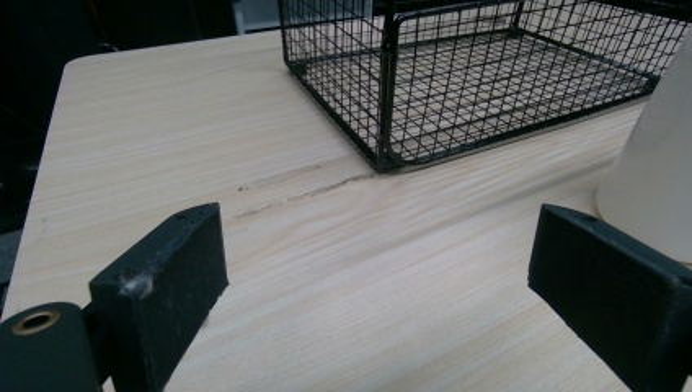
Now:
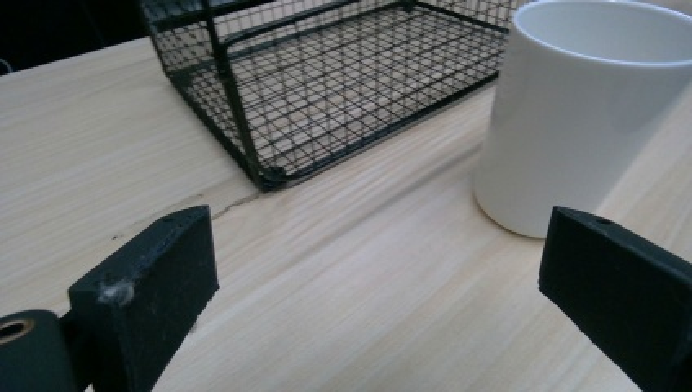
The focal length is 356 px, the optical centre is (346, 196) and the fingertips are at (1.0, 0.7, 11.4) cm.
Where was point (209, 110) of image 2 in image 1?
[328, 96]
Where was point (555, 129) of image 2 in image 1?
out of view
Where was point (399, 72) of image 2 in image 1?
[511, 89]
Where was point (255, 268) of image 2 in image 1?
[373, 237]
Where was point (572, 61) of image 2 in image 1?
out of view
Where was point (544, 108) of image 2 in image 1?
out of view
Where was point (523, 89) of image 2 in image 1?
out of view
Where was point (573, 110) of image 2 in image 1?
out of view
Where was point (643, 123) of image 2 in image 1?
out of view
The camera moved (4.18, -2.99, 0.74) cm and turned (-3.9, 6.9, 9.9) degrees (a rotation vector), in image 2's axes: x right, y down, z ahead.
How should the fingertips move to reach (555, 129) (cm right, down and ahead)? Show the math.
Match in image 1: out of view, so can't triangulate
Depth by eye ≈ 14.5 cm
Right of the camera = (x - centre x) × depth / focal length = (555 - 346) × 14.5 / 356 = 8.5 cm
Down from the camera = (y - centre y) × depth / focal length = (129 - 196) × 14.5 / 356 = -2.7 cm
Offset = (right, down, depth) - fingertips = (8.5, -2.7, 14.5) - (1.0, 0.7, 11.4) = (7.5, -3.4, 3.1) cm
Between the fingers? no
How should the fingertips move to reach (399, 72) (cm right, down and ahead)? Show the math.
Match in image 1: (511, 89)
Lens distortion: small
Without the rotation = (511, 89) rotated by (3.9, -6.9, -9.9) degrees = (443, 45)
Parallax in x = 443 - 399 = 44 px
Pixels from centre = 443 - 346 = 97 px
Depth = (focal length × move right - pixels from centre × move ahead) / parallax = (356 × 4.18 - 97 × 0.74) / 44 = (1488.08 - 71.78) / 44 = 1416.3 / 44 = 32.2 cm
Right of the camera = (x - centre x) × depth / focal length = (399 - 346) × 32.2 / 356 = 4.8 cm
Down from the camera = (y - centre y) × depth / focal length = (72 - 196) × 32.2 / 356 = -11.2 cm
Offset = (right, down, depth) - fingertips = (4.8, -11.2, 32.2) - (1.0, 0.7, 11.4) = (3.8, -11.9, 20.8) cm
Between the fingers? no
